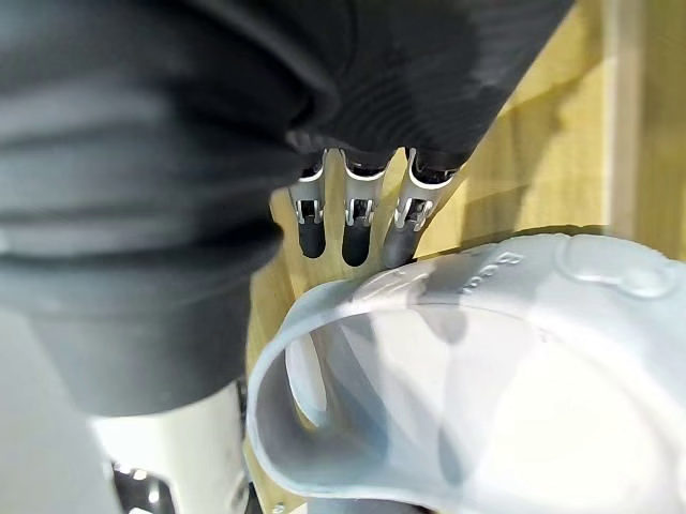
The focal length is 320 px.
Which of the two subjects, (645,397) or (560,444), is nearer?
(645,397)

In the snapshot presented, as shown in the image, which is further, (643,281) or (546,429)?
(546,429)

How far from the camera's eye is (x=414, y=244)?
5.90 inches

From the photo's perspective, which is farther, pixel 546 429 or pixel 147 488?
pixel 546 429

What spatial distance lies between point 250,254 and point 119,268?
2.0 centimetres

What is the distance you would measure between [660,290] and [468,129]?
76mm

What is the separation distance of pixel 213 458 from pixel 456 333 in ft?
0.326

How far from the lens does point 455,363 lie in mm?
135

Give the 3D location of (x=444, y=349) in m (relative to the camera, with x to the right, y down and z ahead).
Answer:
(0.047, 0.034, 0.136)

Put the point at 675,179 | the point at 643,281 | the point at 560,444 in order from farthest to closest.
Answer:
the point at 675,179
the point at 560,444
the point at 643,281

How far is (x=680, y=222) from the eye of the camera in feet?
0.467

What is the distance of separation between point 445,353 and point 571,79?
135mm

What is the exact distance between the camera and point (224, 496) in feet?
0.224

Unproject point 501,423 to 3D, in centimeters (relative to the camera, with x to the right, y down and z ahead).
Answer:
(6.7, 6.2, 12.9)

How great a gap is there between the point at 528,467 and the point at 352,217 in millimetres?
121

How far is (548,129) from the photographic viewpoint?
154mm

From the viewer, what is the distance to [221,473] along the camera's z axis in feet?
0.220

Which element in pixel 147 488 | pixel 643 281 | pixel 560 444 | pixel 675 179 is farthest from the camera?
pixel 675 179

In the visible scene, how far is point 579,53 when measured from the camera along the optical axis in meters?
0.140

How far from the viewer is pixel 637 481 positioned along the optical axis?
0.102 meters

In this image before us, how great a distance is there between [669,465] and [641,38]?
0.158m

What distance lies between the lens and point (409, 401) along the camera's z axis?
0.152m

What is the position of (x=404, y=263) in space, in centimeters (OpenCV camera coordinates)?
(3.4, -0.2, 15.4)
